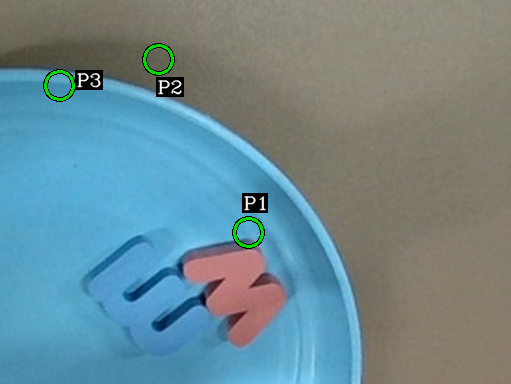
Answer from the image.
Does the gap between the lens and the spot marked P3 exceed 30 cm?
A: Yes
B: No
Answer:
B
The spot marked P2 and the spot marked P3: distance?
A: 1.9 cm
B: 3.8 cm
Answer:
B
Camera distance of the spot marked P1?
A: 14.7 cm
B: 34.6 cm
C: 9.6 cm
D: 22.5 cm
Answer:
D
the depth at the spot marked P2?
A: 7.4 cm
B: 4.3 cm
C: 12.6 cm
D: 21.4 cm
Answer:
D
